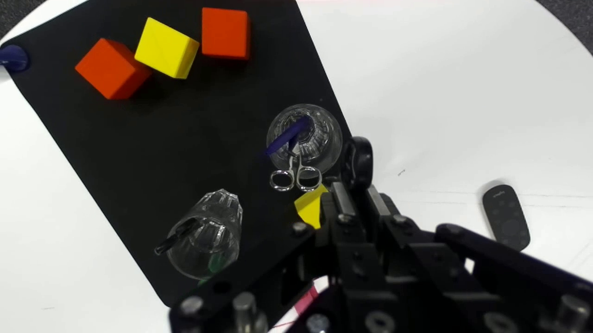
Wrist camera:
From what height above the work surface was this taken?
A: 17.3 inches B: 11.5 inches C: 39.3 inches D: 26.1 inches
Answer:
A
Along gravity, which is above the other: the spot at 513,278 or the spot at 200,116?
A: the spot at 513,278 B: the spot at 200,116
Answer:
A
